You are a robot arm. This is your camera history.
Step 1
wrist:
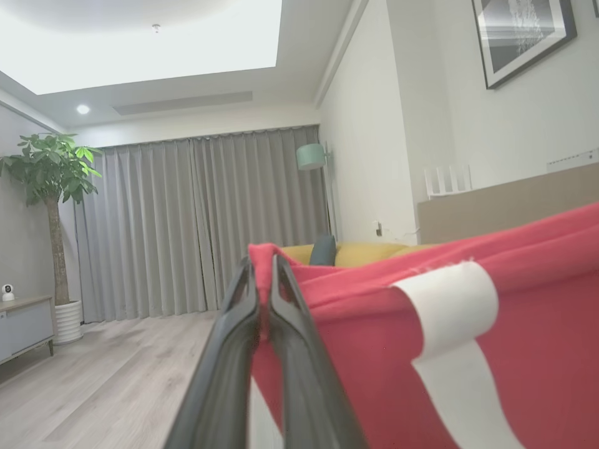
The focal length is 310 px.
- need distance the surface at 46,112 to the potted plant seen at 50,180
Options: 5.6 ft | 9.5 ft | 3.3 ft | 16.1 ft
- 3.3 ft
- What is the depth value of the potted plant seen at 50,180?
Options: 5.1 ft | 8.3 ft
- 8.3 ft
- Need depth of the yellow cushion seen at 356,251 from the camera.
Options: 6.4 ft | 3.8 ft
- 6.4 ft
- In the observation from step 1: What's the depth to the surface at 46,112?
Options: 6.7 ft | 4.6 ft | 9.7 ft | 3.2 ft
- 9.7 ft
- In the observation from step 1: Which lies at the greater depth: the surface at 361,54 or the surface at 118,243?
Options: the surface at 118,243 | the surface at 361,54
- the surface at 118,243
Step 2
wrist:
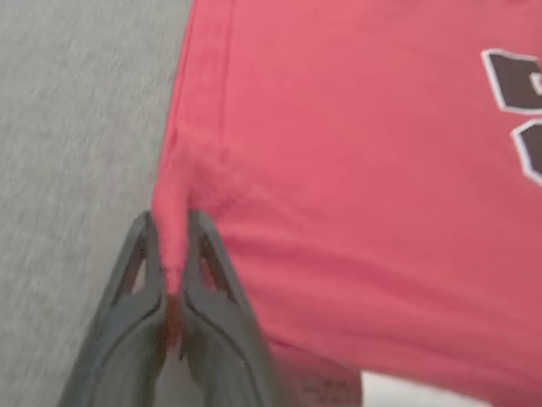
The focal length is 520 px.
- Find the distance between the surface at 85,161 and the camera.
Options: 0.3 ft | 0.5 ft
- 0.5 ft
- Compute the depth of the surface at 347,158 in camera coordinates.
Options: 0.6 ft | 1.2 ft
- 0.6 ft
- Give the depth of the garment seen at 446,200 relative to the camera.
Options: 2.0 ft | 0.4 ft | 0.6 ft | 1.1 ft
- 0.6 ft
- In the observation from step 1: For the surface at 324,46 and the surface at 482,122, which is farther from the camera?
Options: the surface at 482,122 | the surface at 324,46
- the surface at 324,46
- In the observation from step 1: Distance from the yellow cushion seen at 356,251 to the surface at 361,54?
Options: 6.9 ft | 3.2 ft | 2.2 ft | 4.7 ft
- 4.7 ft
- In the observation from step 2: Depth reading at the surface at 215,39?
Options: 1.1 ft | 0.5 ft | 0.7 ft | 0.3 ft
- 0.7 ft
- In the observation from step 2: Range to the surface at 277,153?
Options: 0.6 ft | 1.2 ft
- 0.6 ft
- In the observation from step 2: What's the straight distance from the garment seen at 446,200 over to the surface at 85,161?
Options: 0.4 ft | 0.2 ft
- 0.4 ft
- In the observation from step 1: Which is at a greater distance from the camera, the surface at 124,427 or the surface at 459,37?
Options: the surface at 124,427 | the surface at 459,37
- the surface at 459,37
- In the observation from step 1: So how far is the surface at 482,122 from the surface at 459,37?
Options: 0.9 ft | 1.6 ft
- 1.6 ft
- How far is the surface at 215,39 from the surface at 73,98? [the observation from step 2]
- 0.2 ft
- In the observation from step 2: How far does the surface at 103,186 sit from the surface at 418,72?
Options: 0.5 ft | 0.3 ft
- 0.5 ft
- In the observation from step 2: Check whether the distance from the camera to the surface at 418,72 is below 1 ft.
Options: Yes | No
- Yes
